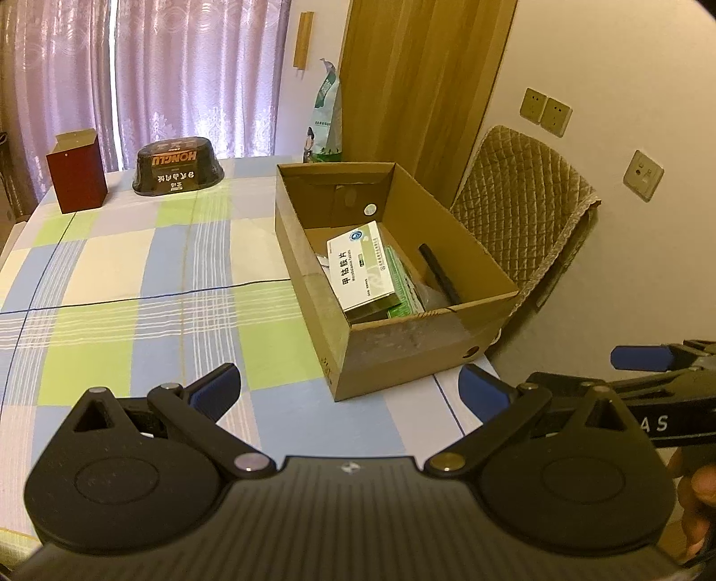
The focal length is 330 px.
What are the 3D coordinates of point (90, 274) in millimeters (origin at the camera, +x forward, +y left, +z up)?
(422, 423, 18)

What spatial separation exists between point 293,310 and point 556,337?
75.0 centimetres

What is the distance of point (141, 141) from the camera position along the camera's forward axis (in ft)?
4.217

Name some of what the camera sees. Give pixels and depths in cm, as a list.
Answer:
- open cardboard box (402,353): 32.9 cm
- black oval tin (179,167): 59.3 cm
- dark red box (78,176): 47.6 cm
- checked tablecloth (134,277): 43.7 cm
- green bag (326,116): 60.8 cm
- black remote (441,272): 45.4 cm

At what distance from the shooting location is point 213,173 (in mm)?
656

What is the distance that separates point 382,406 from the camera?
0.363 meters

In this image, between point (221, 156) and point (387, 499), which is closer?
point (387, 499)

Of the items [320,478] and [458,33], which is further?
[458,33]

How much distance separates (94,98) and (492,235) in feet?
5.751

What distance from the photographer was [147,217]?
546 millimetres

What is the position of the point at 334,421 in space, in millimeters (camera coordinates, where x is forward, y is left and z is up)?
(341, 18, -147)

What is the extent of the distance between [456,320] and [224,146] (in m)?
1.563

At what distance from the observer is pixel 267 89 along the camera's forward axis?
52.86 inches

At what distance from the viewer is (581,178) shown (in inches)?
24.07

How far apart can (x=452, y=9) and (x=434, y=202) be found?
0.656 meters

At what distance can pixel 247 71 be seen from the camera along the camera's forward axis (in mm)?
1254

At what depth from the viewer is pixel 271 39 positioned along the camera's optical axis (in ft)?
3.825

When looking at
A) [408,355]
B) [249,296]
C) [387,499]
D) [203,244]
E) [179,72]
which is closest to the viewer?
[387,499]
